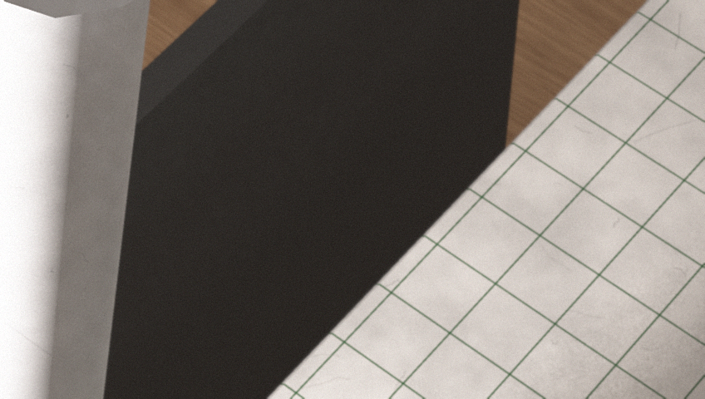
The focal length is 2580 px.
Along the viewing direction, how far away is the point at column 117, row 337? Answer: Depth: 4.6 ft.
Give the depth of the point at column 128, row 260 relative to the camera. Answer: That's 4.4 ft.
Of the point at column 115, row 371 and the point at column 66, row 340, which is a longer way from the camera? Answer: That's the point at column 115, row 371.
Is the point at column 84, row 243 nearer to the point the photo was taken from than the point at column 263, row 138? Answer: yes
